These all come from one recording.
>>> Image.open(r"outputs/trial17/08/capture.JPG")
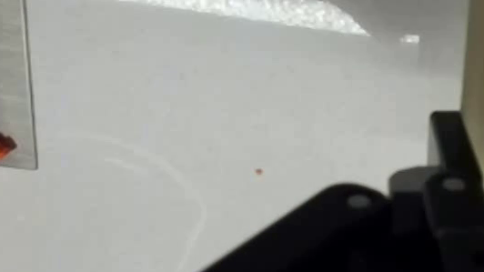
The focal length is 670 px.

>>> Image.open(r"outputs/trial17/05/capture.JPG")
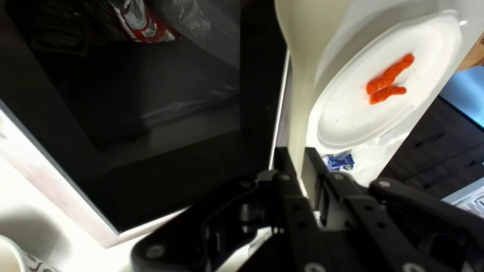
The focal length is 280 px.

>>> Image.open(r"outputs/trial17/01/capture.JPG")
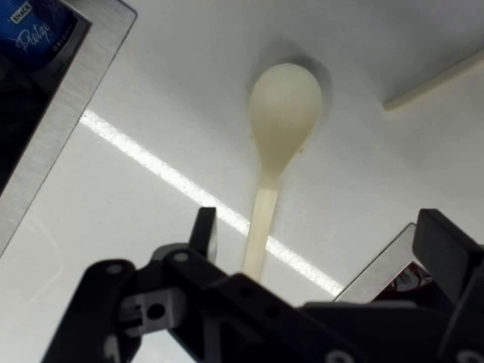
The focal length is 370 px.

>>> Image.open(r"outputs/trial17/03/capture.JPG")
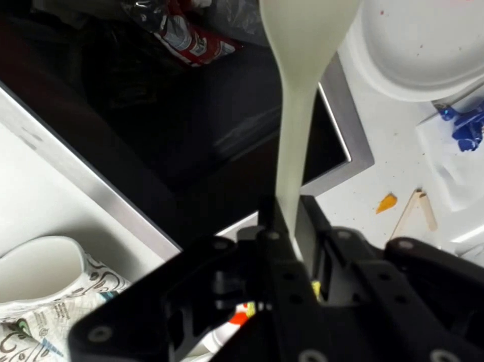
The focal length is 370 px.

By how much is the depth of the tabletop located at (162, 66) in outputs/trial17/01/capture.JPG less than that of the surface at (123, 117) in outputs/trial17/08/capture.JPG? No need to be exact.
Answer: 37 millimetres
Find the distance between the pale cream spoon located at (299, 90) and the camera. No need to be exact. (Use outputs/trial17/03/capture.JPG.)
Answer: 147 millimetres
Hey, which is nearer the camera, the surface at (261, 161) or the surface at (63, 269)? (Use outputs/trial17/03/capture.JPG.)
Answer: the surface at (63, 269)
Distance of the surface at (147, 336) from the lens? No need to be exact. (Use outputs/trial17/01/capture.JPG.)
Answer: 241 millimetres
